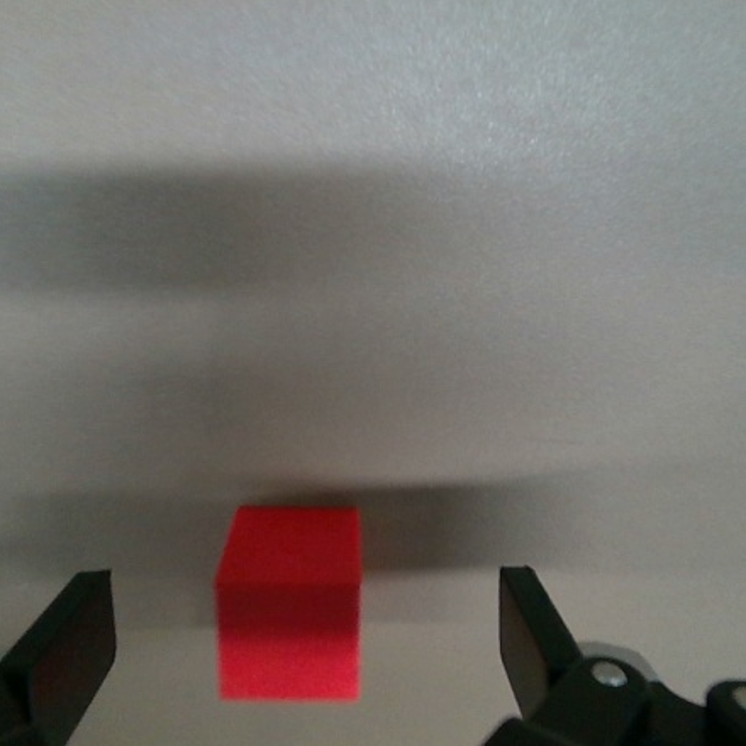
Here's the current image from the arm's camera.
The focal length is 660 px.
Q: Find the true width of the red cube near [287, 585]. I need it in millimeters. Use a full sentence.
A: To grasp the red cube near [287, 585], the gripper must open about 33 millimeters.
